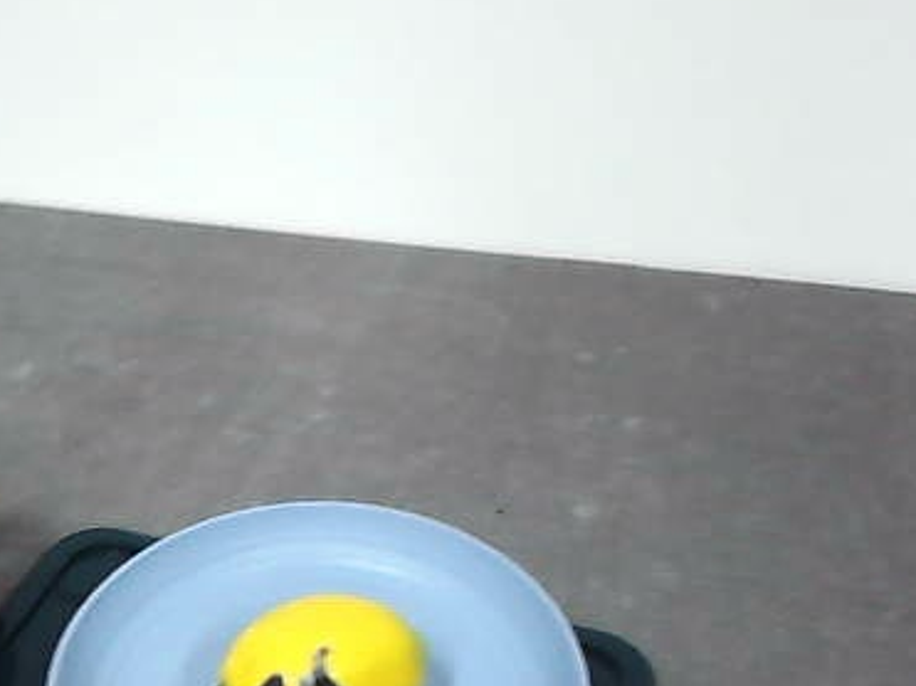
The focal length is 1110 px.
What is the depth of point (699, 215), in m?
0.722
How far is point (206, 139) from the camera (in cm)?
79.4
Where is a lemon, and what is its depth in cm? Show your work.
Position in the image: (371, 652)
Opposite edges: (231, 646), (422, 668)
Size in pixels = sqrt((422 - 231)**2 + (668 - 646)**2) = 192 px
True size ~ 6.9 cm
Depth = focal length * true size / size in pixels = 1110 * 6.9 / 192 = 39.9 cm
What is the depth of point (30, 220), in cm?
83.9
